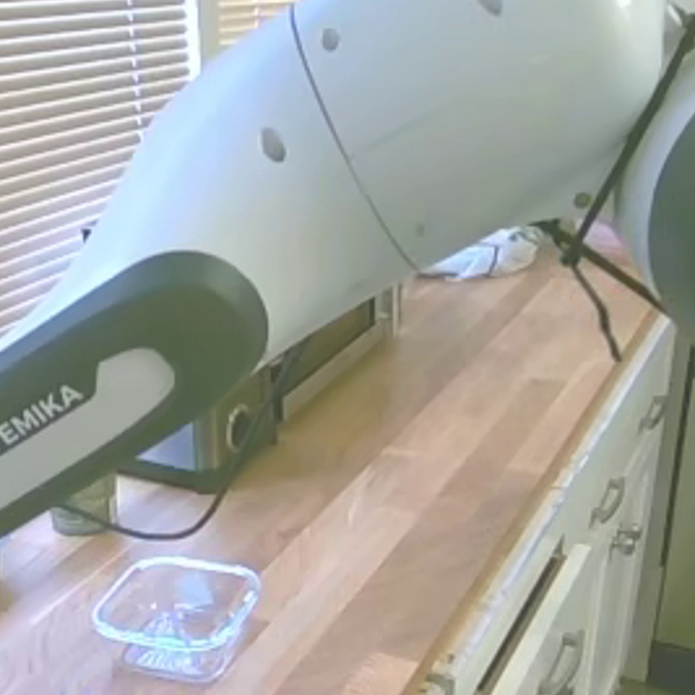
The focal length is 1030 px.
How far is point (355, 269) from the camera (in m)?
0.37
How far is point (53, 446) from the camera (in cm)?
37.1
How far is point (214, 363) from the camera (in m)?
0.36
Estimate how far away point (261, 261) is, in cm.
35.7
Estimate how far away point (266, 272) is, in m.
0.36
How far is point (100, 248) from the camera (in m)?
0.36
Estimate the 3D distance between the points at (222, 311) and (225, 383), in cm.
2.8
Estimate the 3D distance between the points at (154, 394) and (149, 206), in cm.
6.5
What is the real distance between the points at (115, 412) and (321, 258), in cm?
9.1
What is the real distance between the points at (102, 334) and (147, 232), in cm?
3.8
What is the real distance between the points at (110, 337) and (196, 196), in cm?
5.7
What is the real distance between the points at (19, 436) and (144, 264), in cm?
7.6
